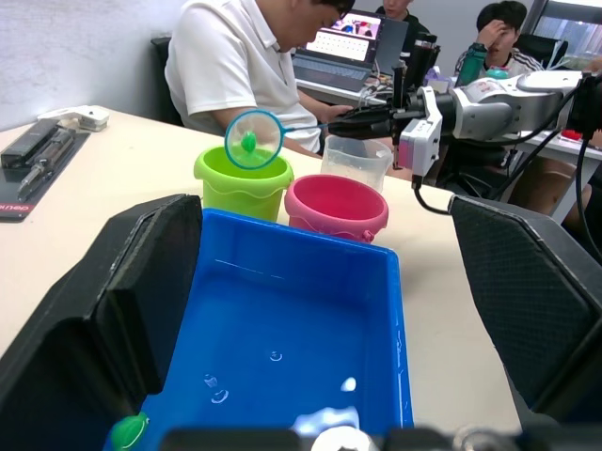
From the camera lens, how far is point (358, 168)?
1.425ft

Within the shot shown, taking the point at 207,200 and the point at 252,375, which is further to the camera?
the point at 207,200

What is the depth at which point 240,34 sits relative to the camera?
839mm

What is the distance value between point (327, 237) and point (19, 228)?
0.343m

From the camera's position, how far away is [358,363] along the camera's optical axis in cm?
29.9

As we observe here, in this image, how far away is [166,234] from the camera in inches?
2.83

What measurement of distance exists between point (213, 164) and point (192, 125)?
0.529 meters

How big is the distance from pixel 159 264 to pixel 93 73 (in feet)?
2.855

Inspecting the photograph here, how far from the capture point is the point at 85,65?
74.5 cm

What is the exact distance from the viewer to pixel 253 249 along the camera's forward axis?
0.347 m

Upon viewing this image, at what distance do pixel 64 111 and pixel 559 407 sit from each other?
798 mm

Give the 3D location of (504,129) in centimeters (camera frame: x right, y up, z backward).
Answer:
(21.4, 10.0, -37.7)

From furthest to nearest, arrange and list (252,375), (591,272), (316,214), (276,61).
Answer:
(276,61), (316,214), (252,375), (591,272)

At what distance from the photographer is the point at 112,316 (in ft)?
0.190

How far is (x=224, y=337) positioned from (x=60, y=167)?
1.322ft

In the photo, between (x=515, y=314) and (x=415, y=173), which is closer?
(x=515, y=314)

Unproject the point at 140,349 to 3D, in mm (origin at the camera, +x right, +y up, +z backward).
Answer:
(-28, -22, -64)

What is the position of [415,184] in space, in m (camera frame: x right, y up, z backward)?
(0.122, 0.043, -0.383)

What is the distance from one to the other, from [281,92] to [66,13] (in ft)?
1.559

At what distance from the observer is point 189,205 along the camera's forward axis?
8.8 centimetres

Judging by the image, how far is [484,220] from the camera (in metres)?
0.082

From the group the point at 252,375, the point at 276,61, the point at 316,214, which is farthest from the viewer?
the point at 276,61

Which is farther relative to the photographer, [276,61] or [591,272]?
[276,61]
